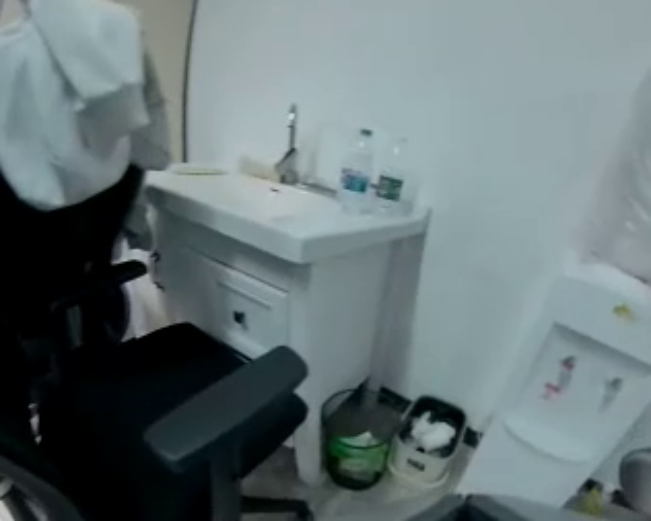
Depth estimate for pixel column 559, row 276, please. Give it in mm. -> about 451 mm
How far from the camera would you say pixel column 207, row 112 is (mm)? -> about 1412 mm
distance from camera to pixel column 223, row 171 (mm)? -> about 1280 mm
